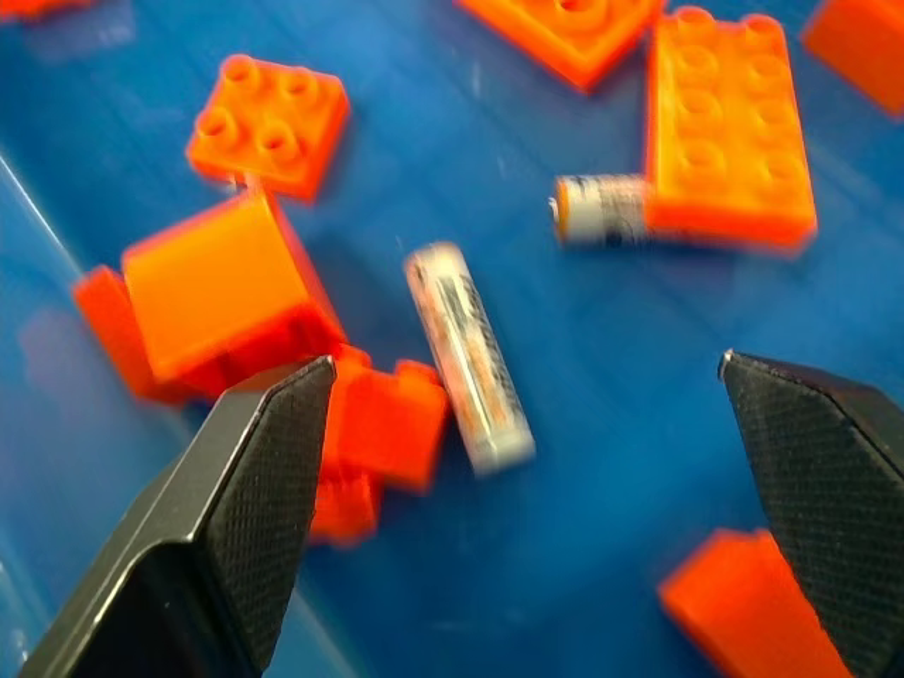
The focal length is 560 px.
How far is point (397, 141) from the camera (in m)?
0.149
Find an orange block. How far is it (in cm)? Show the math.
Pixel: (271, 123)
Opposite edges: (206, 108), (335, 145)
Size in the image = sqrt((335 - 206)^2 + (145 - 108)^2) = 134 px
Real size ≈ 3.3 cm
Depth = focal length * real size / size in the image = 560 * 3.3 / 134 = 13.8 cm
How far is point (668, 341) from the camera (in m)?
0.129
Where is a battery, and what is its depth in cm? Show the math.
Pixel: (497, 437)
Opposite edges: (430, 246), (507, 465)
Size in the image = sqrt((507 - 430)^2 + (465 - 246)^2) = 232 px
Real size ≈ 5.1 cm
Depth = focal length * real size / size in the image = 560 * 5.1 / 232 = 12.3 cm
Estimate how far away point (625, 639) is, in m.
0.106
